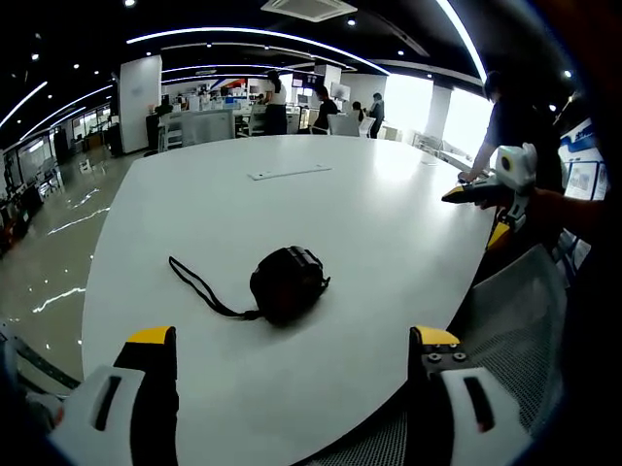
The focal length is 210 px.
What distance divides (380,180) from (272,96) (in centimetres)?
285.4

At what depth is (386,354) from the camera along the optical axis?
0.705 feet

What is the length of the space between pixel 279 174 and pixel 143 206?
42.6cm

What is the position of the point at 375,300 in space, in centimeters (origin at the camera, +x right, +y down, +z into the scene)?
(11.0, 10.0, 28.6)

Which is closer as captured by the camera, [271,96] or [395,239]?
[395,239]

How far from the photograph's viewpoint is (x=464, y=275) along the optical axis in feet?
1.121

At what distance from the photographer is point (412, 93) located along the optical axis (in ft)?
13.296

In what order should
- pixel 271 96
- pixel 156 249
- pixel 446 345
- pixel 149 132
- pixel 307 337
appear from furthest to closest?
pixel 149 132 > pixel 271 96 > pixel 156 249 > pixel 307 337 > pixel 446 345

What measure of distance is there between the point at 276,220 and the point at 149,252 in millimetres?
271

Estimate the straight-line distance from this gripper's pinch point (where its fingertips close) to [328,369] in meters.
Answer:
0.132

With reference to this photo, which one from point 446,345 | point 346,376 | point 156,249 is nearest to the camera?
point 446,345

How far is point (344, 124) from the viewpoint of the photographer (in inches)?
62.42

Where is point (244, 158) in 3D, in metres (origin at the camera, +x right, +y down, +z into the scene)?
(-0.231, -0.300, 0.736)

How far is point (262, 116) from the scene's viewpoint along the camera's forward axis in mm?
2899

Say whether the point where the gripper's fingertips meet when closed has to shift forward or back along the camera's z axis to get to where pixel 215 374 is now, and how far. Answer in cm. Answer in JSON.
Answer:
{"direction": "forward", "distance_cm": 6.1}

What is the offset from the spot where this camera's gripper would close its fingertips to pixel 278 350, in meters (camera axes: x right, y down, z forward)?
(-0.033, 0.080, 0.099)

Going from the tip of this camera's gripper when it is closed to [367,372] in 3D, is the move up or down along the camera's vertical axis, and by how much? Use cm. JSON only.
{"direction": "down", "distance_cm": 10.7}

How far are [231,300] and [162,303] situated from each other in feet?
0.359

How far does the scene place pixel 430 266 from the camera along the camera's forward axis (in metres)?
0.355

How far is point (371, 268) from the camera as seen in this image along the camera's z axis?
34.0 cm

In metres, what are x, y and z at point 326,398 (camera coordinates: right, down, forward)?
(0.025, 0.180, 0.170)

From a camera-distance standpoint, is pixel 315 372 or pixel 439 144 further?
pixel 439 144

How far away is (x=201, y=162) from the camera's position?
0.686 metres

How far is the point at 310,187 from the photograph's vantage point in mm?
569

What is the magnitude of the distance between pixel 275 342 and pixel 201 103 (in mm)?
5791

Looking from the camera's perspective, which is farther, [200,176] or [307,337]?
[200,176]

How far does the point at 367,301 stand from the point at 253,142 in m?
0.980
